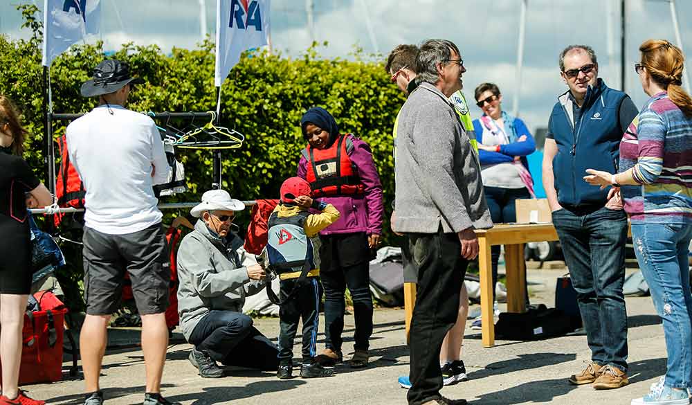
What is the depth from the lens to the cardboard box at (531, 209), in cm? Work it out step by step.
Opposite edges: (515, 212), (550, 212)
Actual span across the view ≈ 31.4 cm
Span in the image = 550 - 515 = 35 px
Focal length ≈ 940 px
Distance = focal length * actual span / span in the image = 940 * 31.4 / 35 = 843.3 cm
